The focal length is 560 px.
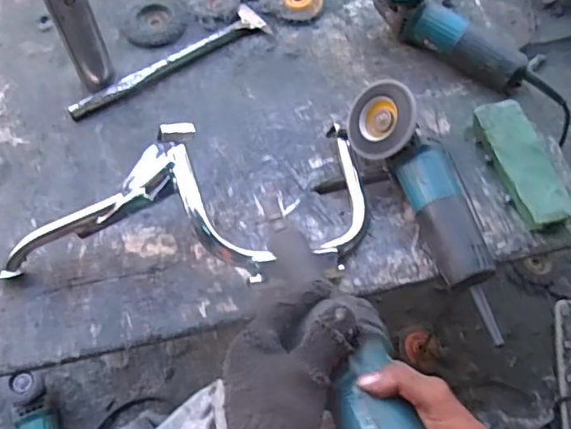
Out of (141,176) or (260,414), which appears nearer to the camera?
(260,414)

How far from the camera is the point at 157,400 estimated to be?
3.358ft

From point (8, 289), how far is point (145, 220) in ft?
0.589

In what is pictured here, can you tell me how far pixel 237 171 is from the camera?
0.760m

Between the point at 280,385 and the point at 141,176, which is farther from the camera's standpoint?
the point at 141,176

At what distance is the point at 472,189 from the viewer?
2.465 ft

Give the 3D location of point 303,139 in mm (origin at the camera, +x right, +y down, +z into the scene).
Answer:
(25, -106, 789)

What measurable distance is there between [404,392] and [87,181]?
50.7cm

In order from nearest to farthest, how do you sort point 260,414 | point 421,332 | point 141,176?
1. point 260,414
2. point 141,176
3. point 421,332

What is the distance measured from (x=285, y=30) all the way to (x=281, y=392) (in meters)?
0.603

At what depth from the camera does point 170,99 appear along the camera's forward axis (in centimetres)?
80.3

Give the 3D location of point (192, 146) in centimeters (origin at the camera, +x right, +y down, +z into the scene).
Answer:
(-12.8, -9.4, 76.7)

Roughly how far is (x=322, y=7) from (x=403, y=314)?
0.576m

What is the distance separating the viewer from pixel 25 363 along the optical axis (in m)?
0.648

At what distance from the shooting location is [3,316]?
669 mm

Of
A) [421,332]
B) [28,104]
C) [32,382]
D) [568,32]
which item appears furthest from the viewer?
[568,32]

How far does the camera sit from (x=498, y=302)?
1066mm

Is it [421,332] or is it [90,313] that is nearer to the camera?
[90,313]

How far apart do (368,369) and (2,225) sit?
1.701ft

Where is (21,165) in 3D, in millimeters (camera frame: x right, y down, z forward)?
(-357, -66, 754)

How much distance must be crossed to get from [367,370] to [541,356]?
712 millimetres

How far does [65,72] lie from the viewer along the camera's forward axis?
0.823m

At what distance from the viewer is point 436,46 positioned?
802 millimetres
